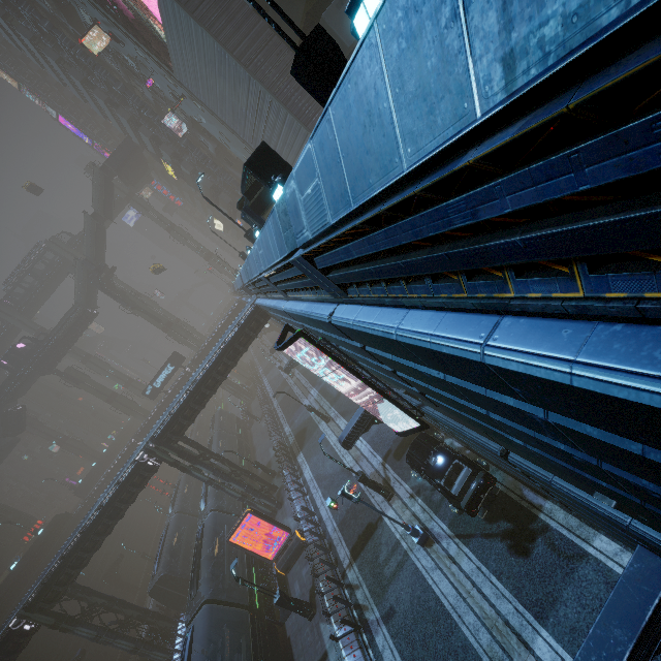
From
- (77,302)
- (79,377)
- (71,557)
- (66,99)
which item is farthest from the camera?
(66,99)

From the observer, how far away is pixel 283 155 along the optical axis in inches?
1061

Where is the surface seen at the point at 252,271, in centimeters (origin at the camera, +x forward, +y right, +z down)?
(1396, -329, -251)

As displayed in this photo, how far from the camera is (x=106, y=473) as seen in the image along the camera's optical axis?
49.9 m

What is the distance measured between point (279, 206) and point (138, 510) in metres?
68.5

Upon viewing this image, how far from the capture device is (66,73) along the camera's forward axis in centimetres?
4128

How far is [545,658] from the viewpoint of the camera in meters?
10.1

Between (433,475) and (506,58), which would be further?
(433,475)

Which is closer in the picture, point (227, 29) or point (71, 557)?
point (227, 29)

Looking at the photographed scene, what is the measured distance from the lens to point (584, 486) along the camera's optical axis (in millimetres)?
6191

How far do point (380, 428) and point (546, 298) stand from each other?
22.6 metres

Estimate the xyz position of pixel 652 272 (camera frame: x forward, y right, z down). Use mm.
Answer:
(1593, 1550, -281)

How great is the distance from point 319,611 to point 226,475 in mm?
11730

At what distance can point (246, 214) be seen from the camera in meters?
15.3

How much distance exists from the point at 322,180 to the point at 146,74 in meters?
43.3

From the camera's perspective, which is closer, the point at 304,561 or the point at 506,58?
the point at 506,58

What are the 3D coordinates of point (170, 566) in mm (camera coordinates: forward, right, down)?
(28078, -13556, 20050)

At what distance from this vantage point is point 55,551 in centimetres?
4153

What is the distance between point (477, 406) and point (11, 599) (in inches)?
2127

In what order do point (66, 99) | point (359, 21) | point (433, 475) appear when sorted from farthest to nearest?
point (66, 99), point (433, 475), point (359, 21)

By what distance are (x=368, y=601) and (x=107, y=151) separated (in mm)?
85631

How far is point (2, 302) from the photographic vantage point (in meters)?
61.9

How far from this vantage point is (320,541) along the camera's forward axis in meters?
20.9
